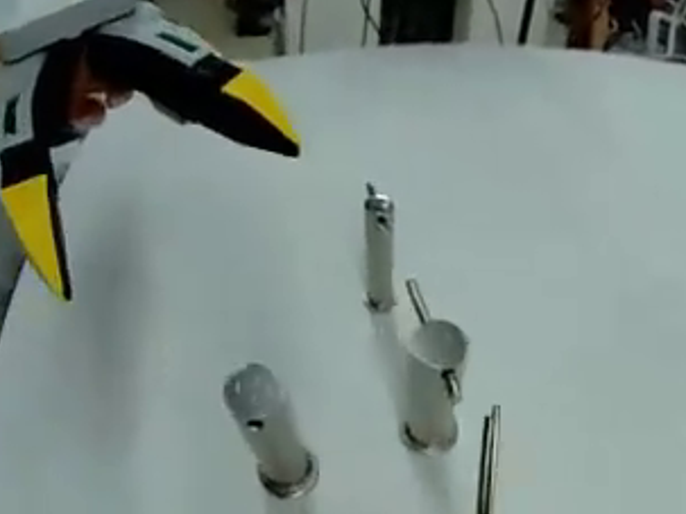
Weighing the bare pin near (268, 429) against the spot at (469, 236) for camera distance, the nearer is the bare pin near (268, 429).
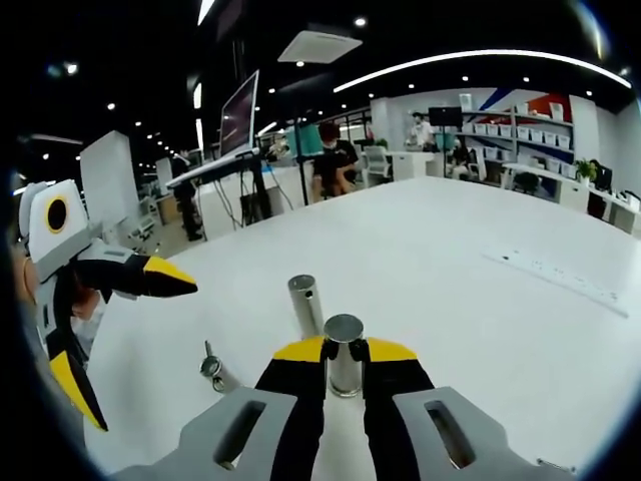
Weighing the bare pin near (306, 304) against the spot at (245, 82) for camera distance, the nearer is the bare pin near (306, 304).
